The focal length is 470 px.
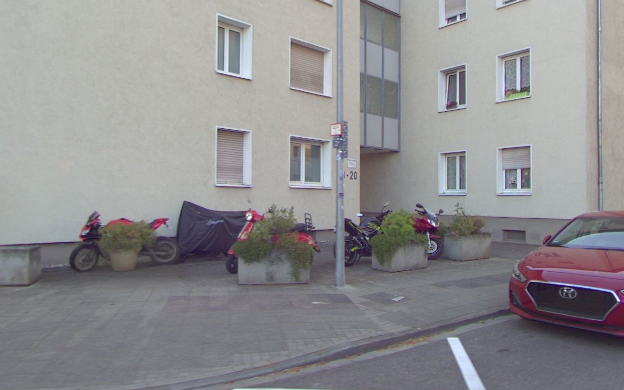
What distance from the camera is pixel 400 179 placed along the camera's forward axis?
19906 millimetres

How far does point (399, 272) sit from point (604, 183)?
10293 millimetres

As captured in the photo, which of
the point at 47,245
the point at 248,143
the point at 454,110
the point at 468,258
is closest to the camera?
the point at 47,245

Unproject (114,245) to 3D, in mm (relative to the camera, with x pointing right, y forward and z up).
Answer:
(-3291, 7562, -817)

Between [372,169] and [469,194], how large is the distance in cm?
472

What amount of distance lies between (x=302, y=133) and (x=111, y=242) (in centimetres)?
730

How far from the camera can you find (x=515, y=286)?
20.1 feet

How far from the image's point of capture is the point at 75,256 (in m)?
8.49

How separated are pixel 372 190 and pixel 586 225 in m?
13.4

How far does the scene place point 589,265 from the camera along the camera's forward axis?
5.67 m

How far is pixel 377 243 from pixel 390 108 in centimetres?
1129

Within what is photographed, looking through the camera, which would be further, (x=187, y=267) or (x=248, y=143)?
(x=248, y=143)

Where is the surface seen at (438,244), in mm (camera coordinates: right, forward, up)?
(2996, 11614, -1143)

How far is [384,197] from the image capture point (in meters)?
20.5

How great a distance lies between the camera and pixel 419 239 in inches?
402

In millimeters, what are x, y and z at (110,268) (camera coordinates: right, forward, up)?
(-3364, 7596, -1180)

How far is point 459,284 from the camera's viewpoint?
8.20 meters

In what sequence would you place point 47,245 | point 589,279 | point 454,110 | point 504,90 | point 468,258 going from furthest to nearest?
point 454,110 > point 504,90 > point 468,258 > point 47,245 > point 589,279

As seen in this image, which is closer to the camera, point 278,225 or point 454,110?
point 278,225

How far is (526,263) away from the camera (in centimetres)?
618

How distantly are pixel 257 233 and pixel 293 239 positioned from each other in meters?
0.75

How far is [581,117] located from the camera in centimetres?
1486
